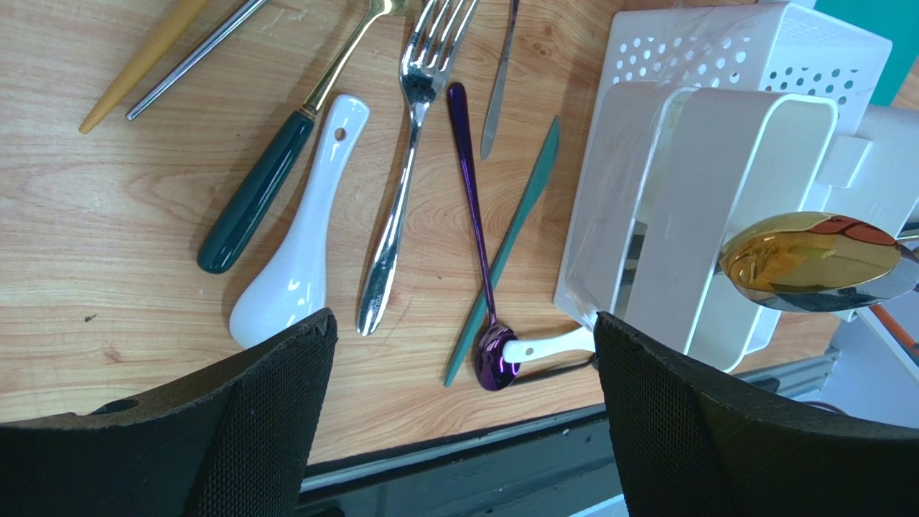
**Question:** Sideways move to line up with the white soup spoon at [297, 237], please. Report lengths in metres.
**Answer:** Left 0.081 m

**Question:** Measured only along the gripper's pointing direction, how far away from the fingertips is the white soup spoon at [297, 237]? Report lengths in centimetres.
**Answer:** Around 7.0 cm

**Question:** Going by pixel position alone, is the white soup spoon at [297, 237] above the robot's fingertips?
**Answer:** Yes

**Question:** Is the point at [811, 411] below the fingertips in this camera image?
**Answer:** Yes

